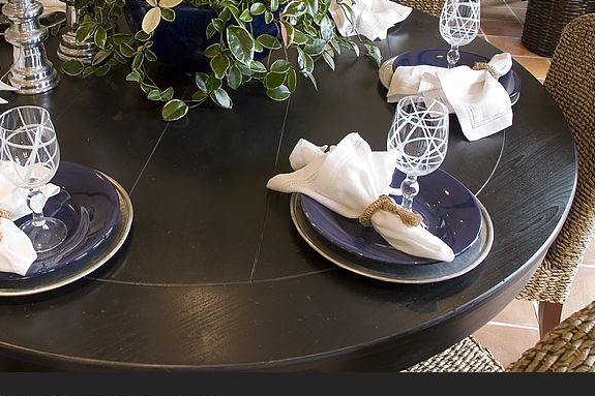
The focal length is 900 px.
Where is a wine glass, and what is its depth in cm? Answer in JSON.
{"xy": [31, 168], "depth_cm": 129.0}
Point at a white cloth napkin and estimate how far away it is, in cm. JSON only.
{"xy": [355, 189], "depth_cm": 136.5}
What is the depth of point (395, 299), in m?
1.238
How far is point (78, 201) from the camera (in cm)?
138.3
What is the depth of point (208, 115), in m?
1.661
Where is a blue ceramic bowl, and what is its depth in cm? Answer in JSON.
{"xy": [185, 34], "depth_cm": 167.9}
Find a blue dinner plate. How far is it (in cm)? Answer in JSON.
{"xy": [66, 207], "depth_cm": 137.3}
